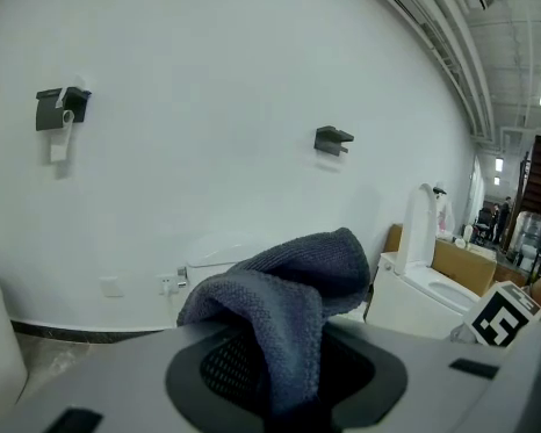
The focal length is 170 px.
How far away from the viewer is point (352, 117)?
84.7 centimetres

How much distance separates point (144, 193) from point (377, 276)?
1.27 m

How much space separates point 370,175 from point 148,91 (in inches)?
47.33

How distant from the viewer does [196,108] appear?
0.57m

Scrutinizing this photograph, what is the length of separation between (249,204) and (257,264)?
0.66 m

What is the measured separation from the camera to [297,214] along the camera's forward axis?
854mm

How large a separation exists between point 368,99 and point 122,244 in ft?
4.74

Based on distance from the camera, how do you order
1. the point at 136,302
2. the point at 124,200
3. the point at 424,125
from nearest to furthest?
the point at 124,200 < the point at 136,302 < the point at 424,125

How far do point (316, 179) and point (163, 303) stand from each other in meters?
0.94

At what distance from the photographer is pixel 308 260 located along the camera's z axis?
94 mm

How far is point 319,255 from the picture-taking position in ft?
0.31

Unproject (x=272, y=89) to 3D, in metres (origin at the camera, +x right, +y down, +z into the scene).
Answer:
(0.001, -0.537, 0.660)

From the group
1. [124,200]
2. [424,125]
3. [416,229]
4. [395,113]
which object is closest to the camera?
[124,200]

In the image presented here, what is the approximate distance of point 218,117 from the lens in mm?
614

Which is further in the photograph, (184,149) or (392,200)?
(392,200)

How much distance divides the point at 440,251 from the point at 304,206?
987 mm

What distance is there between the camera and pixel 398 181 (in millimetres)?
1148

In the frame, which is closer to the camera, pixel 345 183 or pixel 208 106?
pixel 208 106

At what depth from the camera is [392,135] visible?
1.01m

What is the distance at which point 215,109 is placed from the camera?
1.974 ft

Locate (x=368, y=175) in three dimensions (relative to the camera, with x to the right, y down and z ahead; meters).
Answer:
(0.612, -0.265, 0.996)

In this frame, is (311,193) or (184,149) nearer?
(184,149)

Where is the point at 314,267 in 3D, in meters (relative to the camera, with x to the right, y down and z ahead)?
(0.024, 0.029, 0.093)
